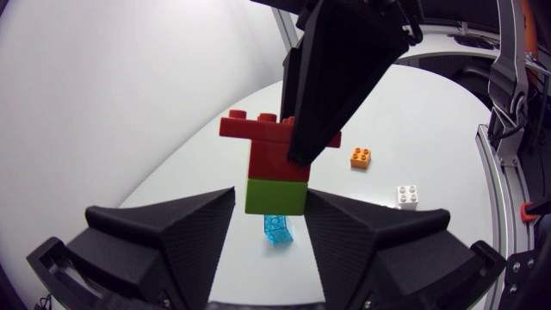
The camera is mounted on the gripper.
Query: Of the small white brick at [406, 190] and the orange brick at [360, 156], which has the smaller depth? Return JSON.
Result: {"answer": "small white brick"}
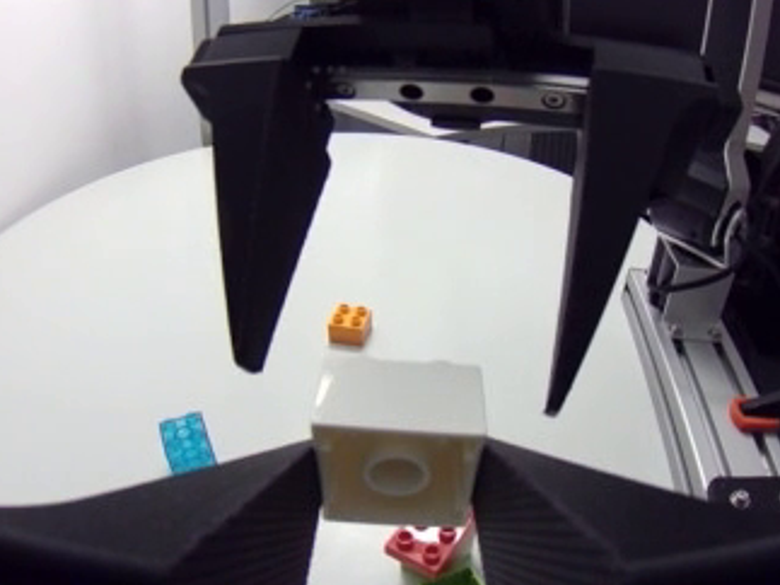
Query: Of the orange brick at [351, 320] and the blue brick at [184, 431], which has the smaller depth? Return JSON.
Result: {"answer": "blue brick"}
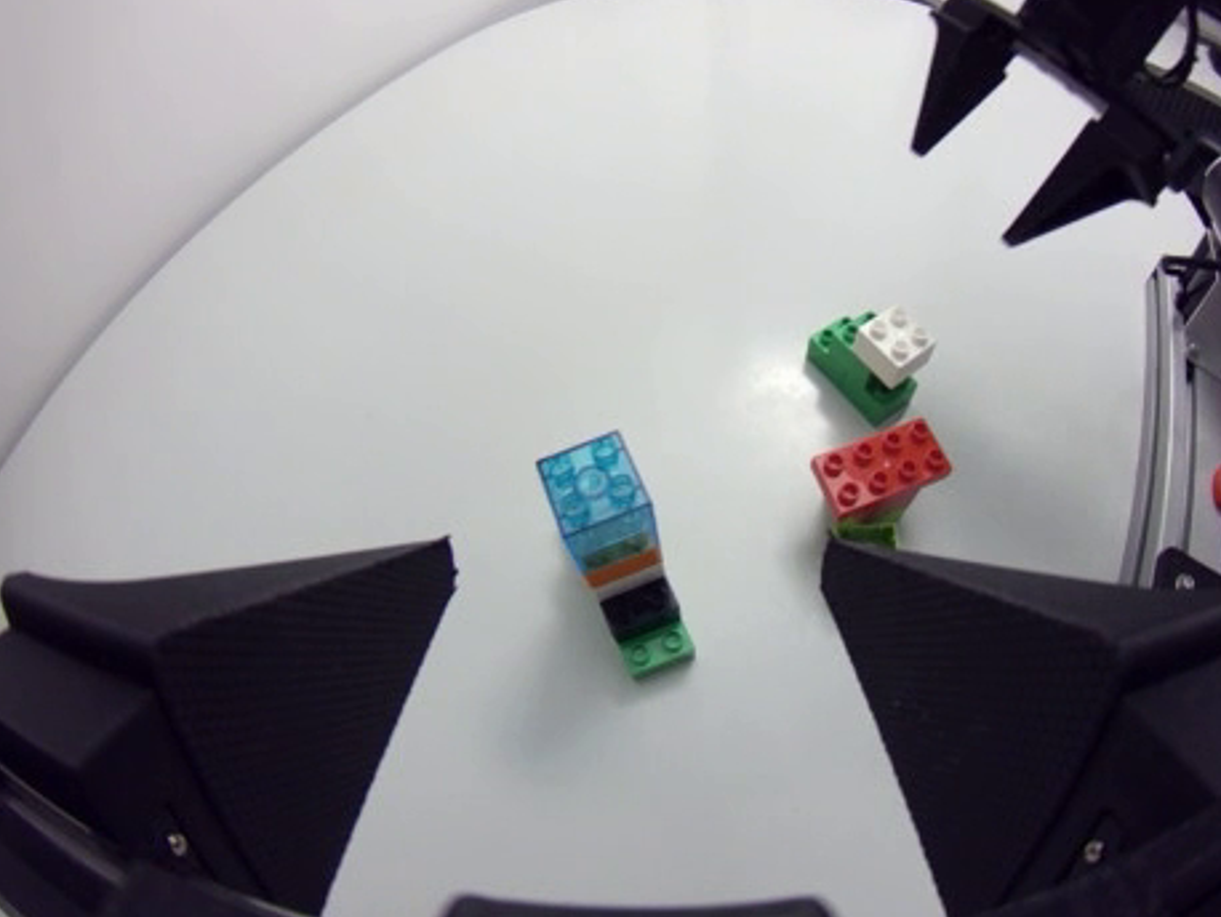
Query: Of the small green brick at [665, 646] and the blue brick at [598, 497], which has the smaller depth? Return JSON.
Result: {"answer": "blue brick"}
